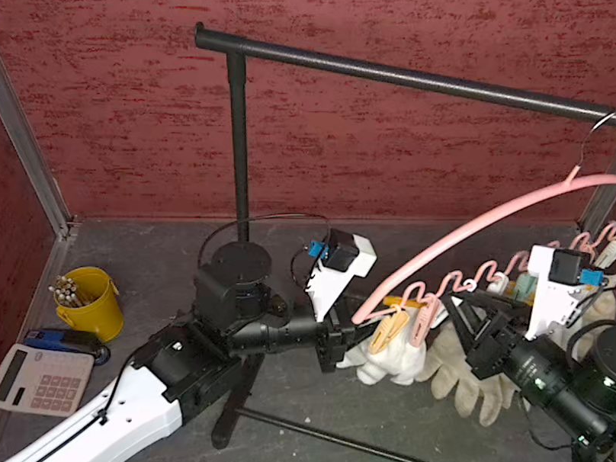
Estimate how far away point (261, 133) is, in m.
1.080
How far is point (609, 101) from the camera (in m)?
1.028
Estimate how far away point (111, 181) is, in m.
1.185
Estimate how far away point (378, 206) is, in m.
1.227
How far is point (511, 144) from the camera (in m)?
1.099
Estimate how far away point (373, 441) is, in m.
0.917
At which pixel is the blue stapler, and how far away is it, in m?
(83, 343), 0.975 m
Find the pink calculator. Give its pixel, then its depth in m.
(50, 374), 0.963 m
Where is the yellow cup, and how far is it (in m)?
(88, 300), 0.946 m
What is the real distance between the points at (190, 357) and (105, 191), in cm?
80.4
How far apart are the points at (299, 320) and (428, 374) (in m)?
0.304
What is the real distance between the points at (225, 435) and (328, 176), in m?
0.568
